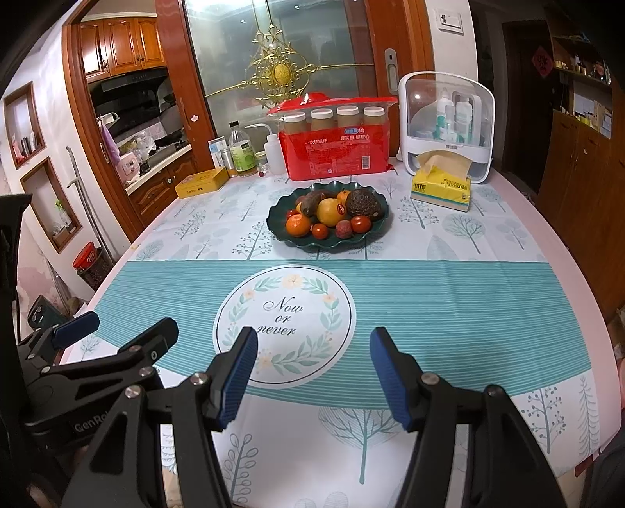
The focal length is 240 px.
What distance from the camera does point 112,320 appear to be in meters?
0.360

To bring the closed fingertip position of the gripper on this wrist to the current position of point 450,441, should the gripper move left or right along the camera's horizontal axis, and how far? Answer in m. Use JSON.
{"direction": "right", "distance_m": 0.039}

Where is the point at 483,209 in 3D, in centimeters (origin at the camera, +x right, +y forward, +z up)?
(39.0, 43.3, 13.7)

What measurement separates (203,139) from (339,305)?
833mm

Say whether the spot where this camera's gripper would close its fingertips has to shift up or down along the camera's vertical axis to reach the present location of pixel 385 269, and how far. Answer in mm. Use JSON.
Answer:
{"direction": "up", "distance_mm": 35}

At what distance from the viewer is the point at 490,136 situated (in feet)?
1.349

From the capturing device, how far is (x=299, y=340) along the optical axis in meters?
0.292

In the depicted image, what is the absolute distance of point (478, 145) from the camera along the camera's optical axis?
0.440m

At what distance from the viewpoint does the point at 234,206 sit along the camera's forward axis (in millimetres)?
596

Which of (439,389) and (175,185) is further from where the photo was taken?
(175,185)

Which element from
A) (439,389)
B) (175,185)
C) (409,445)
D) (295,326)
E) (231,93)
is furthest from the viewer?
(175,185)

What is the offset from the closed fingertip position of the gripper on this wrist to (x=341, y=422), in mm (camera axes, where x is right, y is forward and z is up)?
(28, 82, -123)

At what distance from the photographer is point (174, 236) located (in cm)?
54.2

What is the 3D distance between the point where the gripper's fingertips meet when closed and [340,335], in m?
0.170

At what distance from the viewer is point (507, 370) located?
201 millimetres

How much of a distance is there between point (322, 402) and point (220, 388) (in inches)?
7.58

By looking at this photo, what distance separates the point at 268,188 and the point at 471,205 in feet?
1.739

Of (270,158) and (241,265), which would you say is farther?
(270,158)

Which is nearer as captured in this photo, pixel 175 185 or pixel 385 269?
pixel 385 269

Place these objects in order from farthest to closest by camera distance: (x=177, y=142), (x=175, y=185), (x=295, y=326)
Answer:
(x=177, y=142), (x=175, y=185), (x=295, y=326)

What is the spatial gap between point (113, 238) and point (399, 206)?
5.704ft

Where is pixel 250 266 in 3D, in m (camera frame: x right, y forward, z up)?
(-0.110, 0.408, 0.005)

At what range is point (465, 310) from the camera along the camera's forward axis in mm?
277

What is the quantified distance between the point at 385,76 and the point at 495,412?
2.702 feet

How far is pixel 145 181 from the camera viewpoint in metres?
1.233

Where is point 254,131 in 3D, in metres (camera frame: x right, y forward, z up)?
(-0.190, 0.659, 0.440)

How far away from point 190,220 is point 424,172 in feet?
1.987
